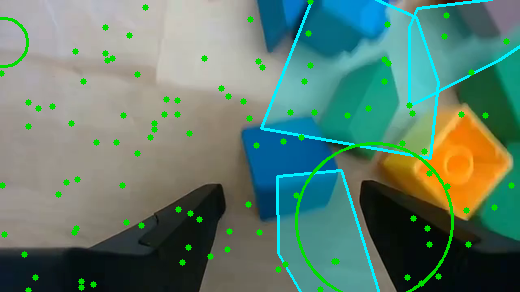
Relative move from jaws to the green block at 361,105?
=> right 1.0in; up 1.5in; back 0.2in
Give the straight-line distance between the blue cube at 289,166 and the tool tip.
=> 0.7in
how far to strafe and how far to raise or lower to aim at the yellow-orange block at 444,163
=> right 2.4in; up 0.6in
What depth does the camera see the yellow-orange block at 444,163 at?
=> 3.9in
